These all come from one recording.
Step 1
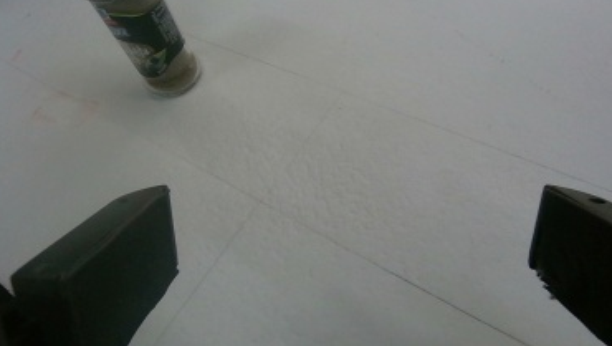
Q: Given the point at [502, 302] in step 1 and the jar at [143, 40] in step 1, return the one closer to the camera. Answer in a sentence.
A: The point at [502, 302] in step 1 sits closer.
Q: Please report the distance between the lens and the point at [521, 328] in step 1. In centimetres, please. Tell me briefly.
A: Roughly 15.1 cm.
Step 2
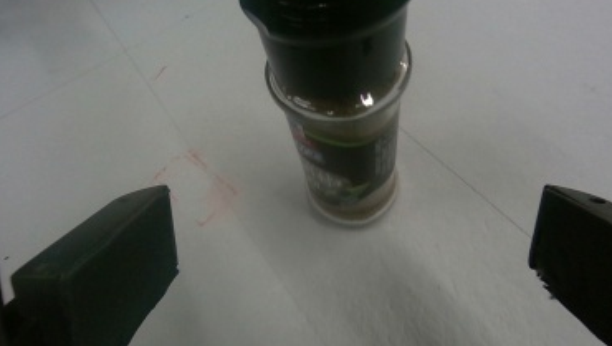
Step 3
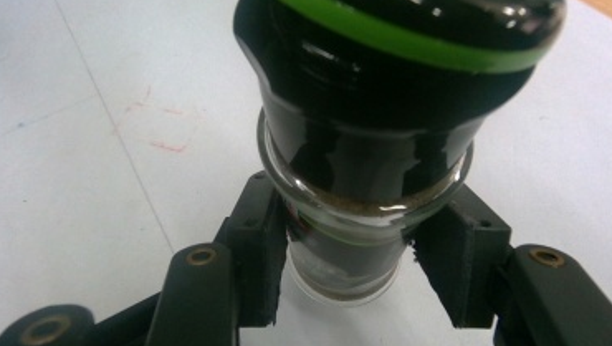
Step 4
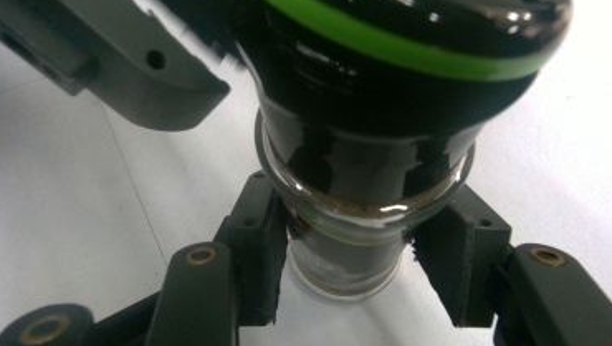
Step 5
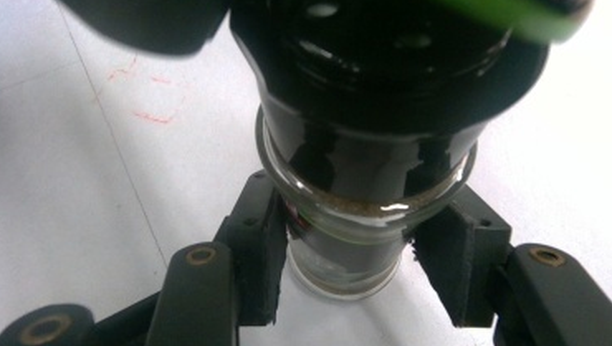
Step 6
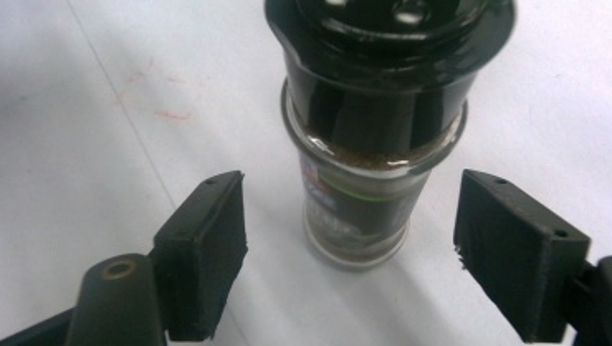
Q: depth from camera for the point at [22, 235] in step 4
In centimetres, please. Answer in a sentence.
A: The camera is 14.3 cm from the point at [22, 235] in step 4.
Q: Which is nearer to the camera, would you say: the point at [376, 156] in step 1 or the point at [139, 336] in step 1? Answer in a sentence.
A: The point at [139, 336] in step 1 is closer to the camera.
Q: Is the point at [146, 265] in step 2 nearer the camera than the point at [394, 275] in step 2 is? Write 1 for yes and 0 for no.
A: 1
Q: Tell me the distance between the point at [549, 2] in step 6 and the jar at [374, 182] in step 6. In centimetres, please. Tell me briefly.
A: ~20.9 cm
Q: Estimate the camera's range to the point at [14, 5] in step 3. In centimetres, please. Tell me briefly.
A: Looks like 24.9 cm.
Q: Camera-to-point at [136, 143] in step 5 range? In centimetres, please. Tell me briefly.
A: 16.2 cm.
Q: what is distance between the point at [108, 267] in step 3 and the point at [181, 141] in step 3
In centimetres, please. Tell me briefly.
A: approx 6.8 cm
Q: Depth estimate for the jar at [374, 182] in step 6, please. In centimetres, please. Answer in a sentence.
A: That's 7.9 cm.
